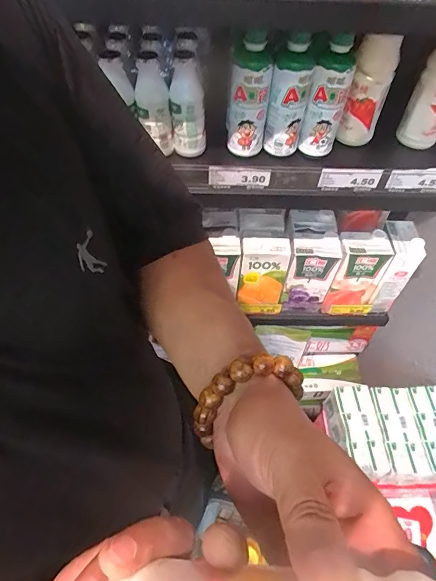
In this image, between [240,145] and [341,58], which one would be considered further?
[240,145]

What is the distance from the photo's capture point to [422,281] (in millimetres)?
995

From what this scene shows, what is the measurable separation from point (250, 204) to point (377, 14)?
281 mm

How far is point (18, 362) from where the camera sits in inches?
8.06

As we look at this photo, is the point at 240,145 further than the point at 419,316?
No

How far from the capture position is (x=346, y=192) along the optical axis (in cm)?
60.8

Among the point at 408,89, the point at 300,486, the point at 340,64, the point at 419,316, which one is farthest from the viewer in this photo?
the point at 419,316

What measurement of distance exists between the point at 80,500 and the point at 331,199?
0.51 metres

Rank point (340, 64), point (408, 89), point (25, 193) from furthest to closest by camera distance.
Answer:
point (408, 89) > point (340, 64) > point (25, 193)

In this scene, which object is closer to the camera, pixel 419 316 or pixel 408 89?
pixel 408 89

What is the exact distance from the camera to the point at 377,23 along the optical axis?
388mm

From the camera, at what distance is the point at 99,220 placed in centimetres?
26.5

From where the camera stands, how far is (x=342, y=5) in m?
0.39

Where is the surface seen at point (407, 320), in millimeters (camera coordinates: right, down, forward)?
(512, 80, 1066)

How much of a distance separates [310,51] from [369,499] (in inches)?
21.23

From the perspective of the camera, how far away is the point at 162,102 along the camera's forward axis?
0.56 metres

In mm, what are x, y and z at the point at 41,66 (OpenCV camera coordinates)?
(-102, -129, 229)

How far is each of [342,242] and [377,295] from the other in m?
0.16

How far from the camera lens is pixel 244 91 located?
548 millimetres

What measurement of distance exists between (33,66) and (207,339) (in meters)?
0.20

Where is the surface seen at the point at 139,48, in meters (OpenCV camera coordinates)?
(-0.112, -0.348, 0.567)

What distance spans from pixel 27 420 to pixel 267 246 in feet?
1.89

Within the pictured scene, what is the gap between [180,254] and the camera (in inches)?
13.29
